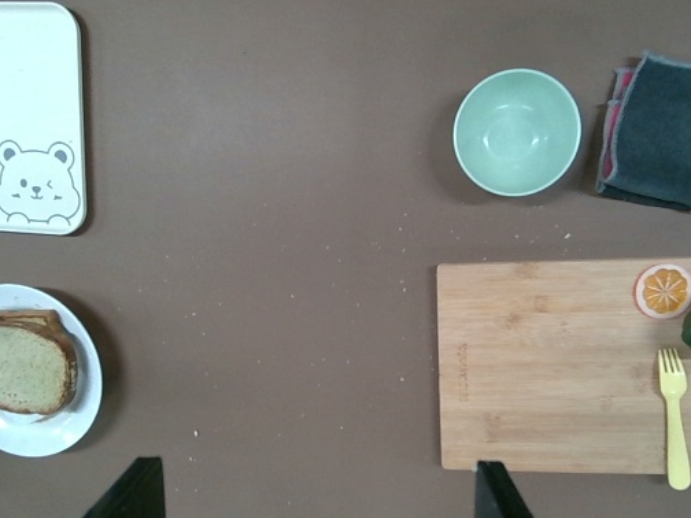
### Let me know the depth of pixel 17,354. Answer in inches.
about 24.8 inches

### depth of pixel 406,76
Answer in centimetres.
about 57.5 centimetres

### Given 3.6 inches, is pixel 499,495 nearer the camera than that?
no

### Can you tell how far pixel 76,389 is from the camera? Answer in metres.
about 0.654 metres

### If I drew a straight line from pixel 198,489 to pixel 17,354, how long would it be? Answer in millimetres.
about 276 millimetres

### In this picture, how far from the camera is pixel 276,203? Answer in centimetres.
about 61.6 centimetres

